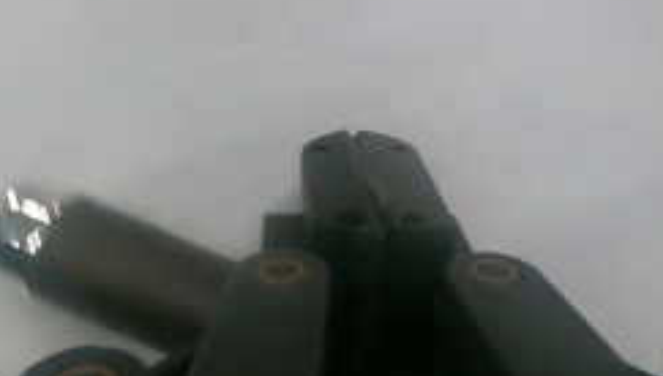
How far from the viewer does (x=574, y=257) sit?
110 mm

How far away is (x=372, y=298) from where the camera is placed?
8.3 cm

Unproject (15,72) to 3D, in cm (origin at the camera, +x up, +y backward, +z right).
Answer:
(2.2, -11.2, -6.0)

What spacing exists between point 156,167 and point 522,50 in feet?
0.24

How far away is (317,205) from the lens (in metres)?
0.09

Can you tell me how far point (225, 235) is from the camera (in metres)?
0.11

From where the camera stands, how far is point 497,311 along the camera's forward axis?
72mm

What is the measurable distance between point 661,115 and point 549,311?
0.209ft

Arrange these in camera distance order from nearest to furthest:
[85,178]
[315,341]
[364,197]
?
[315,341], [364,197], [85,178]

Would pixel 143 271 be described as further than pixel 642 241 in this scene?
No

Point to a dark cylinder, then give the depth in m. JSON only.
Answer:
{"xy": [115, 271], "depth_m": 0.091}

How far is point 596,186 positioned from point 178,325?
0.262 feet

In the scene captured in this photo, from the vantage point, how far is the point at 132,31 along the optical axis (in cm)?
11.4

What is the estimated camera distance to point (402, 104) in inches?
4.48

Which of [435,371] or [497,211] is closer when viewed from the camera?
[435,371]

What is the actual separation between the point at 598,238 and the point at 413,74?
4.6 centimetres

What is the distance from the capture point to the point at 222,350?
2.51 inches

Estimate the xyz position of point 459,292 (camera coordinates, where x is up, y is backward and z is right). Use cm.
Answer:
(-1.3, -7.5, 1.6)
